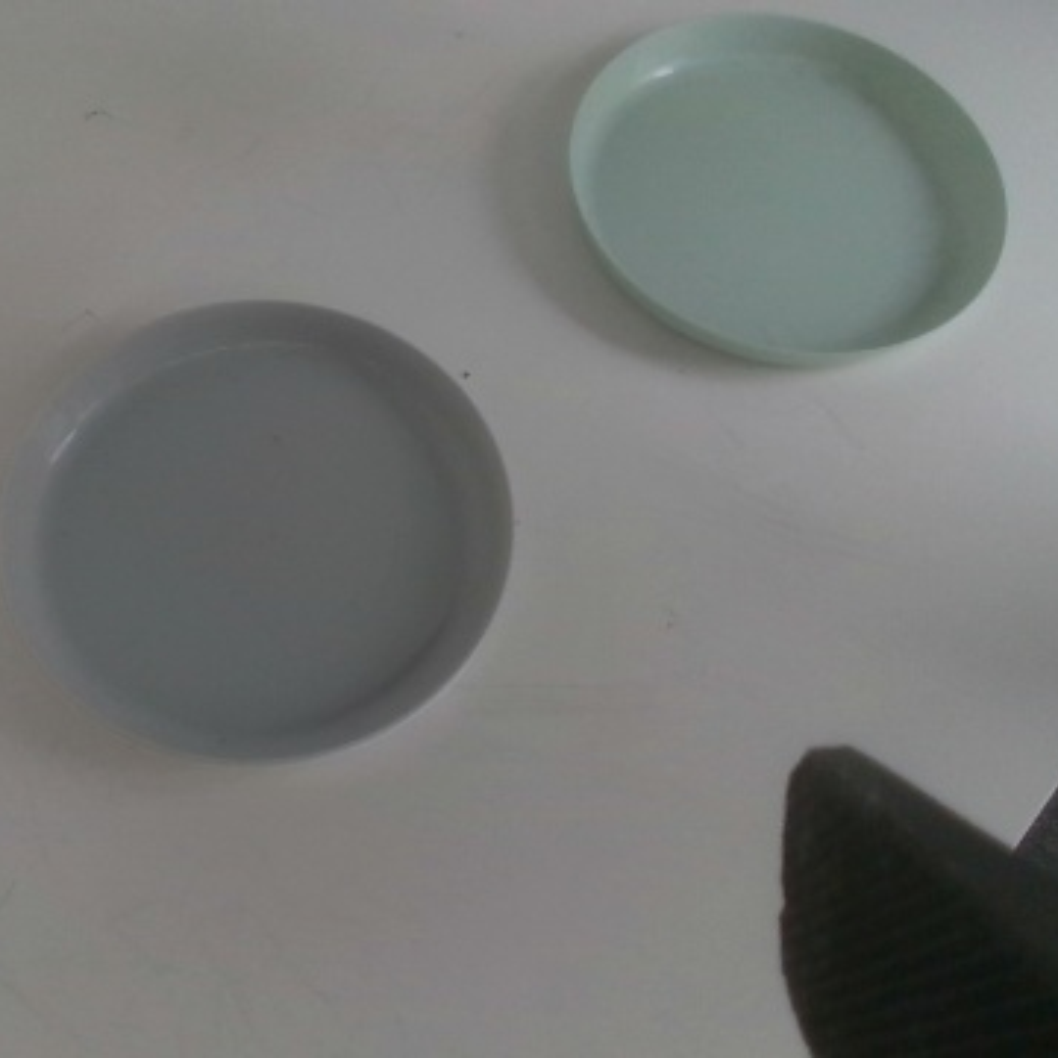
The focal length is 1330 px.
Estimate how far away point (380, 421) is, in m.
0.547
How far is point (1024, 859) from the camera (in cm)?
9.5
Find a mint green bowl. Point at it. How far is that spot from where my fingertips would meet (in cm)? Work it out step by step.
Where the fingertips would meet: pixel (387, 876), depth ~ 11.9 cm
Mint green bowl: pixel (786, 166), depth ~ 62.4 cm
Forward = object depth - fingertip depth = 62.4 - 11.9 = 50.5 cm
Right of the fingertips ~ 20.3 cm
Down from the fingertips ~ -20.1 cm
Straight-line distance = sqrt(forward**2 + right**2 + down**2) = sqrt(50.5**2 + 20.3**2 + (-20.1)**2) = 58.0 cm
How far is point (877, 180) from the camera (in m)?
0.621
